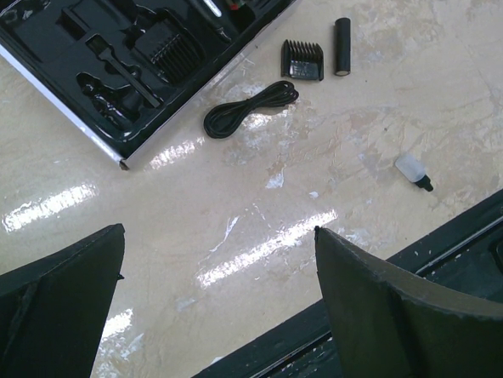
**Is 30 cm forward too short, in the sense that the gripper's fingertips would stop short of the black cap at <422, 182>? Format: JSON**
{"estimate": false}

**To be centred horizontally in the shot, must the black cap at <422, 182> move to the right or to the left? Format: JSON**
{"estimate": "left"}

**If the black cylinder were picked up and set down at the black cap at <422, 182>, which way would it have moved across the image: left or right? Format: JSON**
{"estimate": "right"}

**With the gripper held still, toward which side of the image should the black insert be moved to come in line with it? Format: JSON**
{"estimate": "right"}

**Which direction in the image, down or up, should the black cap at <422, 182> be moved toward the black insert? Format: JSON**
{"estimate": "up"}

